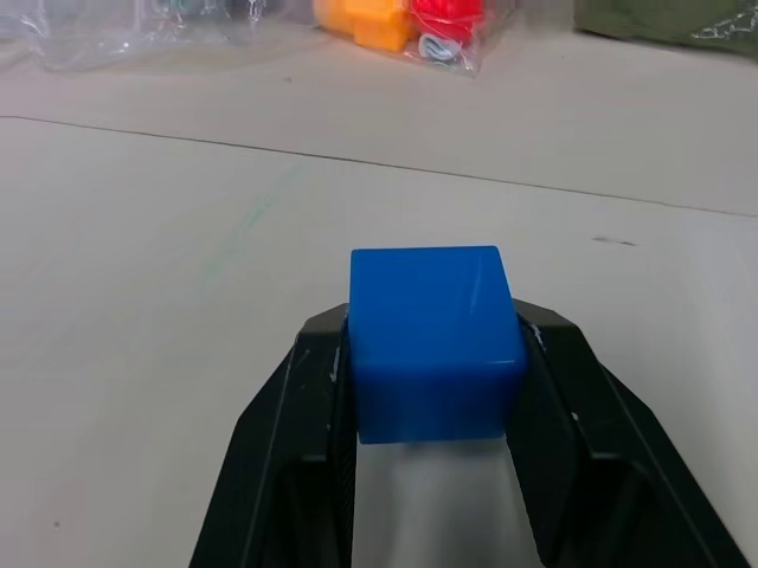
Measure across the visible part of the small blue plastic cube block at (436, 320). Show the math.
Physical size ≈ 3.6 cm
Endpoints: (433, 249), (441, 439)
Size in pixels = √((441 − 433)² + (439 − 249)²) = 190 px
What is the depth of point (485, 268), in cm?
8.8
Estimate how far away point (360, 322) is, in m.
0.080
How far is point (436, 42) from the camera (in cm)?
24.2
